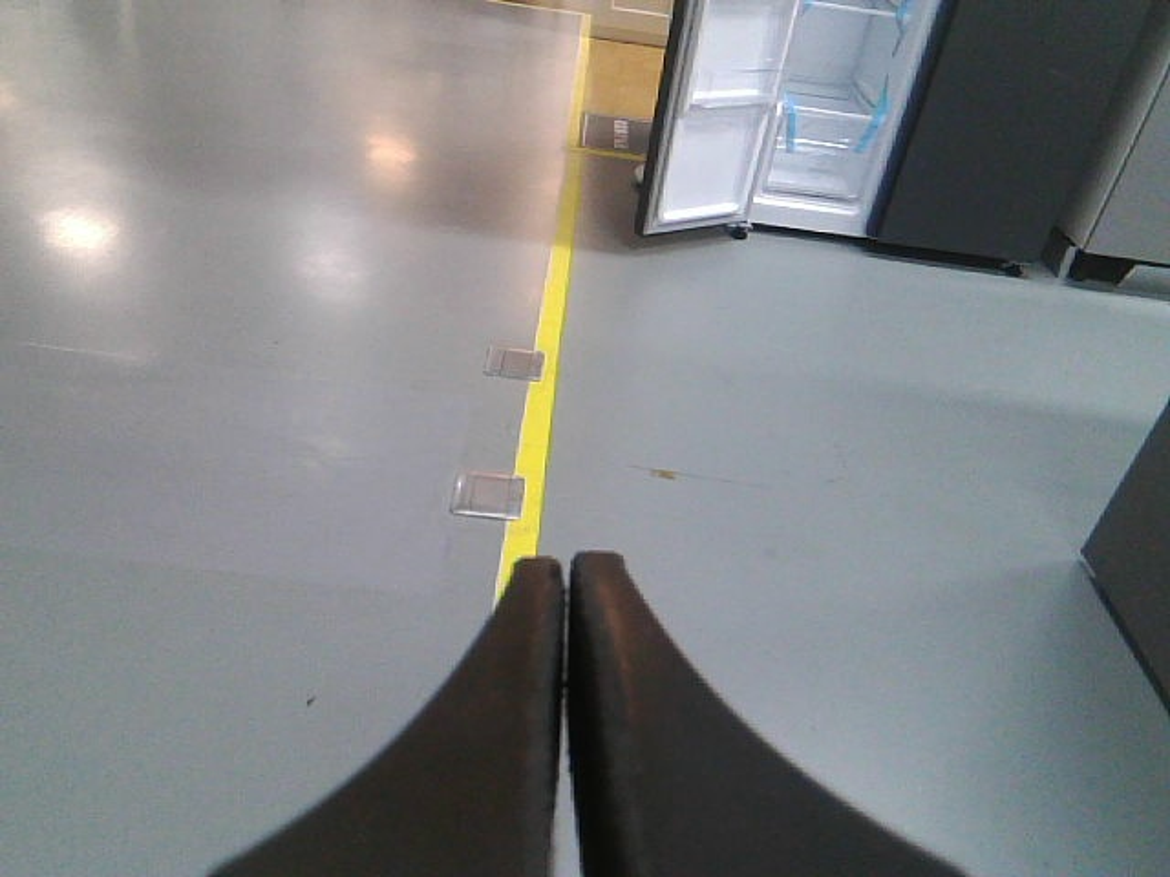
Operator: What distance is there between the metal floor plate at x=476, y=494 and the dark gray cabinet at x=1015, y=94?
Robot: I'd say 185.3 centimetres.
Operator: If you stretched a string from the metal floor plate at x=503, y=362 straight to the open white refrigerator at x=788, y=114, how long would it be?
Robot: Somewhere around 123.8 centimetres.
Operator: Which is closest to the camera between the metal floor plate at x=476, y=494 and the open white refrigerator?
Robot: The metal floor plate, it seems.
